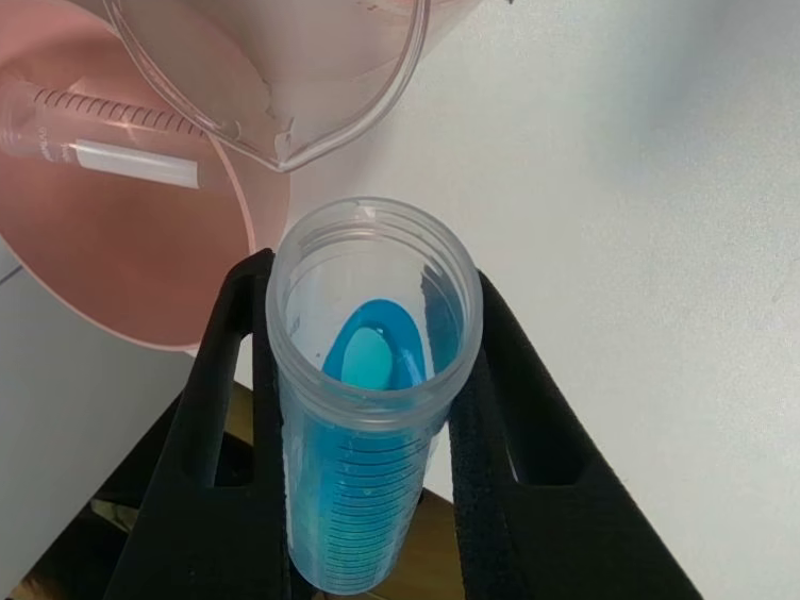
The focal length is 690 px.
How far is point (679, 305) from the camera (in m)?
0.254
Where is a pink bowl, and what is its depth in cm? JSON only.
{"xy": [130, 244], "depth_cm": 32.9}
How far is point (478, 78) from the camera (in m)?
0.239
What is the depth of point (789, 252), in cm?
22.3
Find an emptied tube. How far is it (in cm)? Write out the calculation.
Position in the image: (64, 127)
Endpoints: (92, 168), (106, 99)
Apparent size = sqrt((106 - 92)^2 + (168 - 99)^2) = 70 px
Real size: about 2.8 cm
Depth = focal length * real size / apparent size = 690 * 2.8 / 70 = 27.6 cm
